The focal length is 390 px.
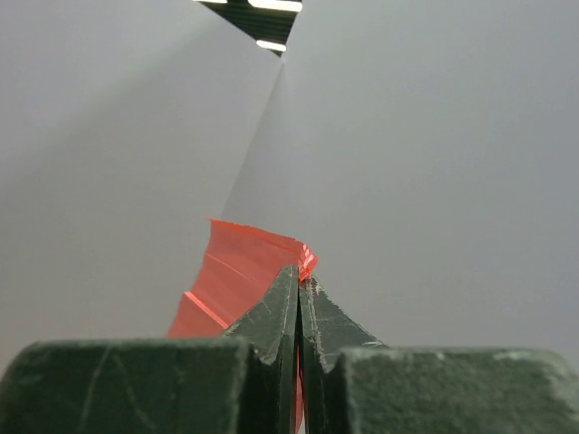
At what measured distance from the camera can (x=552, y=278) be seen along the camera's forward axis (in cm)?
44.9

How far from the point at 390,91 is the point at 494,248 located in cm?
31.9

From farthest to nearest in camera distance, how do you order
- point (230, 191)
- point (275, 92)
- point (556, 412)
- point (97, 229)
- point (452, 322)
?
point (230, 191), point (275, 92), point (97, 229), point (452, 322), point (556, 412)

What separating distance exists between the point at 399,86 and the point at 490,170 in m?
0.220

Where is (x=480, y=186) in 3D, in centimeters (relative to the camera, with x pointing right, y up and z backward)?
(26.4, 4.2, -53.1)

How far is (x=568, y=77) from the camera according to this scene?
48.0cm

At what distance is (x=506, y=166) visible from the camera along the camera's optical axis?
1.680 ft

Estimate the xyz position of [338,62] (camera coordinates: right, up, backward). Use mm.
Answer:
(95, 302, -765)

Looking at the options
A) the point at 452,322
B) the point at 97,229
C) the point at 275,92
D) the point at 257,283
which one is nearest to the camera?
the point at 257,283

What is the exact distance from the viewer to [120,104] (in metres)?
0.714

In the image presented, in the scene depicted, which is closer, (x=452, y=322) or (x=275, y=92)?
(x=452, y=322)

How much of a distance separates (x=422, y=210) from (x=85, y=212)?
0.605m

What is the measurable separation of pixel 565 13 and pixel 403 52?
0.232 m

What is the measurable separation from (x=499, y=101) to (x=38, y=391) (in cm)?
61.7

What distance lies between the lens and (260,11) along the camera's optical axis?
2.812 m

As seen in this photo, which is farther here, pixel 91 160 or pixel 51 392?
pixel 91 160

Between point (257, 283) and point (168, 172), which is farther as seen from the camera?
point (168, 172)

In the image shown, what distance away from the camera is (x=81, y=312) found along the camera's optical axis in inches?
32.16

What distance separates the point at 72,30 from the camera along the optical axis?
24.77 inches

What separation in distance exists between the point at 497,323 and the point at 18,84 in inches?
30.17

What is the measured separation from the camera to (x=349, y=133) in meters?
0.714

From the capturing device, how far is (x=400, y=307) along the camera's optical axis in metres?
0.582

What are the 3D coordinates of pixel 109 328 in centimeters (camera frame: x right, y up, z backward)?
(-40.4, -25.0, -88.0)
